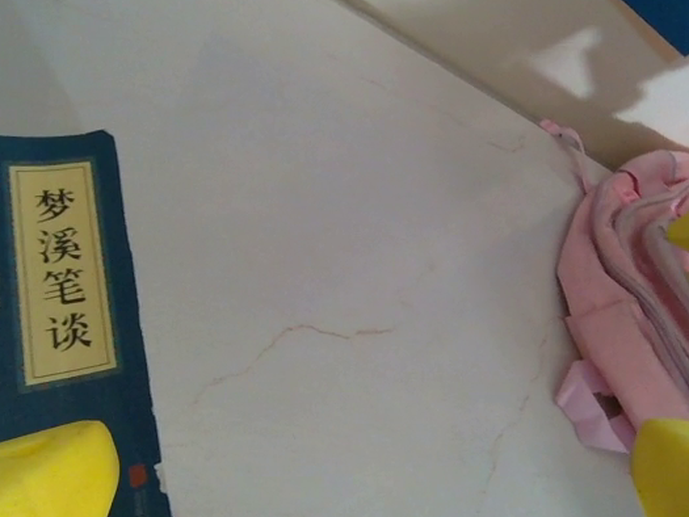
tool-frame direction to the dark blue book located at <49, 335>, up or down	Down
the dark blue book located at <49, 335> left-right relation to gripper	Left
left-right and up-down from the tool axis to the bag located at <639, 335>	201 mm to the right, 146 mm down
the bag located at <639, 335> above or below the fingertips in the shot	Above
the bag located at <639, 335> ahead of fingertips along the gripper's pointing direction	249 mm
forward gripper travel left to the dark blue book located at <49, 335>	97 mm
